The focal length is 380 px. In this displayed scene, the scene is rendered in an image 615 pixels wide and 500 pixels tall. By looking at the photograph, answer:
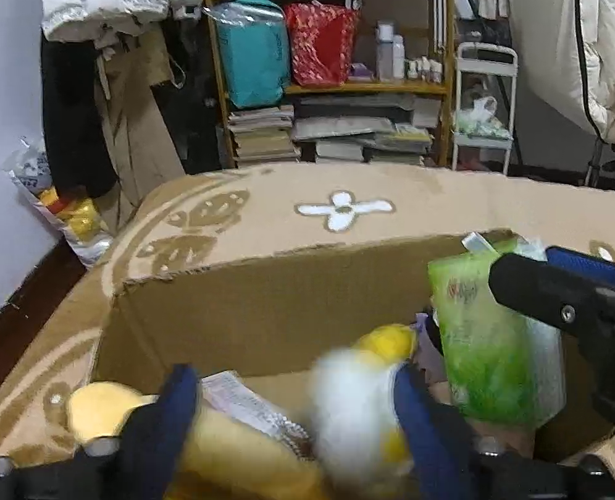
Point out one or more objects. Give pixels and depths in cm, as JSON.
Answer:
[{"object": "wooden shelf", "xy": [371, 88], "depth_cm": 105.0}, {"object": "open cardboard box", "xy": [263, 295], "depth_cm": 21.7}]

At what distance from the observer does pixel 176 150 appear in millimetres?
1109

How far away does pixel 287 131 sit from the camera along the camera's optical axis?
1.121m

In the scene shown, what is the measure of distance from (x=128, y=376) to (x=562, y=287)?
0.206m

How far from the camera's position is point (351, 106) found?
1.135 meters

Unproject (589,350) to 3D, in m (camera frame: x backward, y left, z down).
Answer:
(-0.076, -0.073, 0.024)

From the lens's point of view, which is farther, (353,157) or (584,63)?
(353,157)

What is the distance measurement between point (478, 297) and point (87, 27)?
899 mm

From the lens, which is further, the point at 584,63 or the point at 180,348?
the point at 584,63

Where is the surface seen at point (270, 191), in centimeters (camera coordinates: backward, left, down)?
(-51.3, 5.0, -8.0)

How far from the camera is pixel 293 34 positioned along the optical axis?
0.964 metres

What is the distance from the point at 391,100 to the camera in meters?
1.123

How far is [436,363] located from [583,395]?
10.0cm

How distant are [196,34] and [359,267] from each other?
115.3cm

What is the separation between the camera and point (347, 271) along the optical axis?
217mm

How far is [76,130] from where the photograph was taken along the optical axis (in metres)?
0.843

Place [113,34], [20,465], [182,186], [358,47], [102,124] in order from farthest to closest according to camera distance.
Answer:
[358,47] → [102,124] → [113,34] → [182,186] → [20,465]

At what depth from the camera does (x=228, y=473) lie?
0.113m
